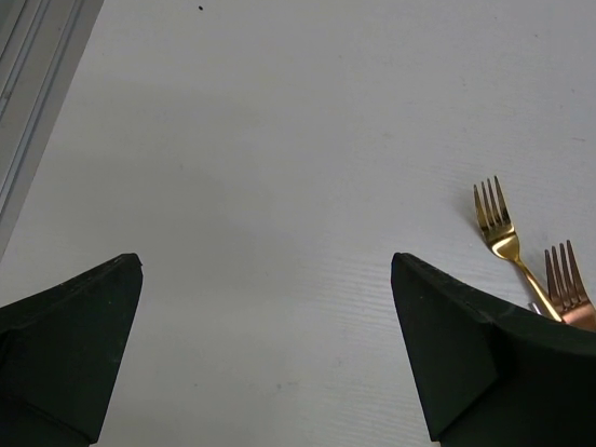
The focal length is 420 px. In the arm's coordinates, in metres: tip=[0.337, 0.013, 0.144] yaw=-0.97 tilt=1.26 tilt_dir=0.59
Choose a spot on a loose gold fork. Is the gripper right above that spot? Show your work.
Loose gold fork: pixel (500, 234)
Where the gripper would land: (265, 316)
Offset right in the image ≈ 0.162 m
Offset up in the image ≈ 0.053 m
Image right, in the arm's axes = (cos(yaw), sin(yaw)) = (cos(-0.97), sin(-0.97)) = (0.565, -0.825)
Image up, in the arm's axes = (-sin(yaw), cos(yaw)) = (0.825, 0.565)
Move = offset right * image right + offset up * image up = 0.162 * (0.565, -0.825) + 0.053 * (0.825, 0.565) = (0.135, -0.104) m
Target = tip + move = (0.337, 0.013) + (0.135, -0.104) = (0.472, -0.091) m
Distance to move = sqrt(0.135^2 + (-0.104)^2) = 0.170 m
Lined up (within 0.02 m)? 0.170 >= 0.02, so no
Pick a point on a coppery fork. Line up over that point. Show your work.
Coppery fork: pixel (568, 292)
Where the gripper would land: (265, 316)
Offset right in the image ≈ 0.202 m
Offset up in the image ≈ 0.013 m
Image right, in the arm's axes = (cos(yaw), sin(yaw)) = (cos(-0.97), sin(-0.97)) = (0.565, -0.825)
Image up, in the arm's axes = (-sin(yaw), cos(yaw)) = (0.825, 0.565)
Move = offset right * image right + offset up * image up = 0.202 * (0.565, -0.825) + 0.013 * (0.825, 0.565) = (0.125, -0.159) m
Target = tip + move = (0.337, 0.013) + (0.125, -0.159) = (0.462, -0.146) m
Distance to move = sqrt(0.125^2 + (-0.159)^2) = 0.202 m
Lined up before the move (within 0.02 m)? 0.202 >= 0.02, so no
